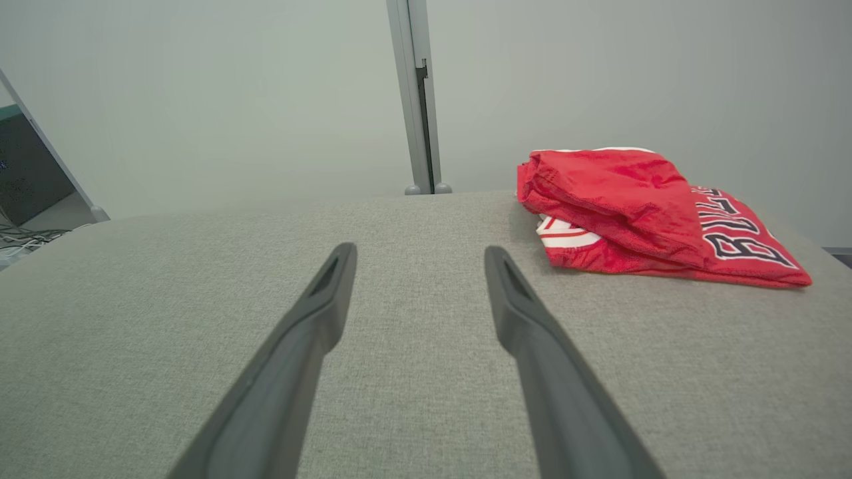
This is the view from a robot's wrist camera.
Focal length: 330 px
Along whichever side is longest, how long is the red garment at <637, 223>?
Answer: about 8.9 inches
